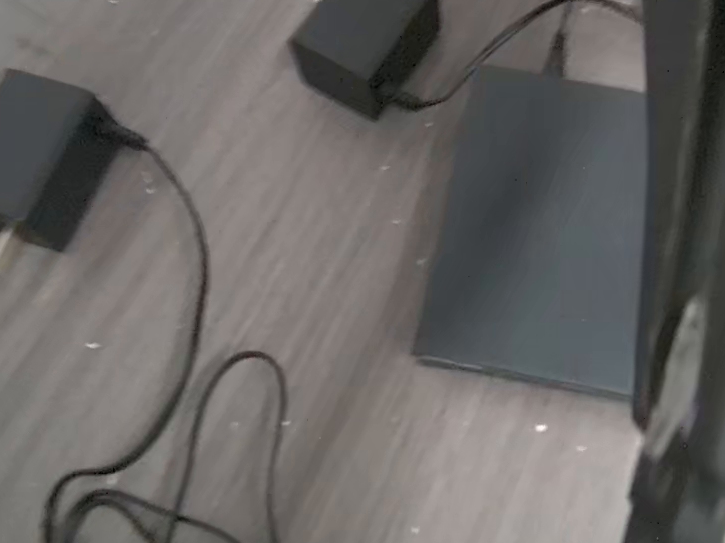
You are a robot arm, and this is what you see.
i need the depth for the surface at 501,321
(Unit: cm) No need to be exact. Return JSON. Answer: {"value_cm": 20}
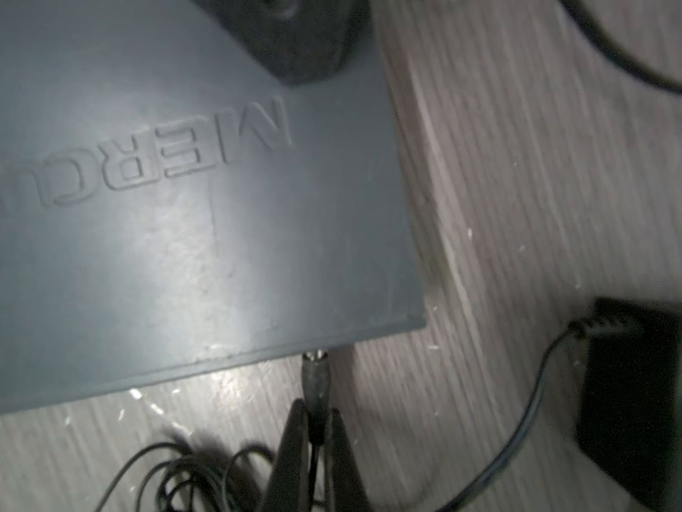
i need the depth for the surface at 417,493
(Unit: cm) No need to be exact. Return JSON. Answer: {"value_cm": 10}
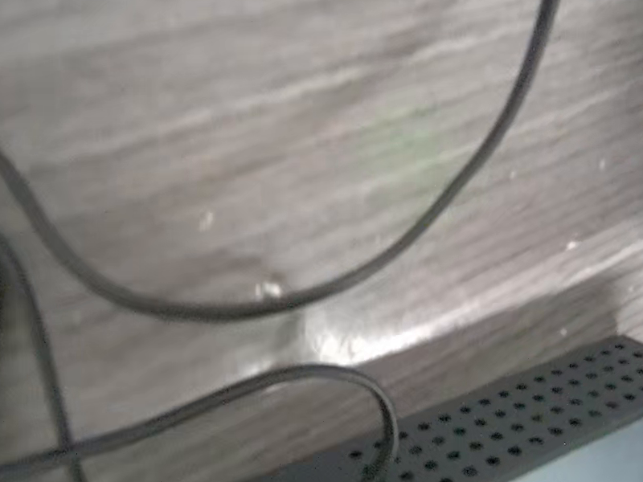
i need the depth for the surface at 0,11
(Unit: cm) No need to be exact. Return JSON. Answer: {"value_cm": 7}
